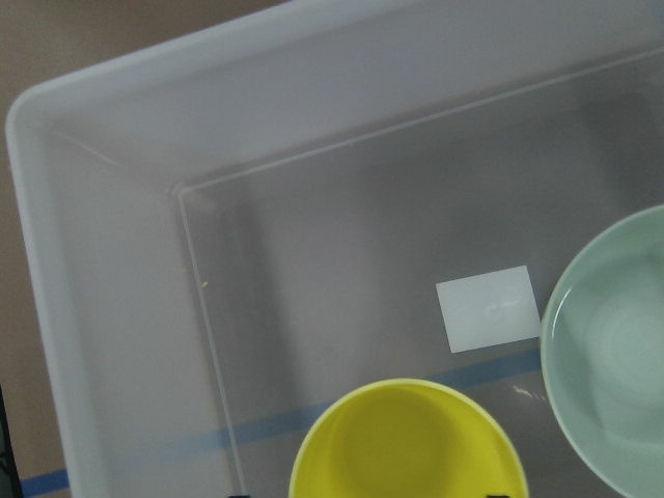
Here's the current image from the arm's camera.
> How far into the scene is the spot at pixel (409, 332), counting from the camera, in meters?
0.243 meters.
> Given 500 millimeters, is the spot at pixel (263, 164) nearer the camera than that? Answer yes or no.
Yes.
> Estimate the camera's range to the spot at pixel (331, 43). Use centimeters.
17.9 centimeters.
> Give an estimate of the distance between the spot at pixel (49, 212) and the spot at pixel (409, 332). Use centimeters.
16.6 centimeters.
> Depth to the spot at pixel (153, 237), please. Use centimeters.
24.0 centimeters.
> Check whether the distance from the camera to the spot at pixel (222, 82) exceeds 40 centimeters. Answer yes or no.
No.
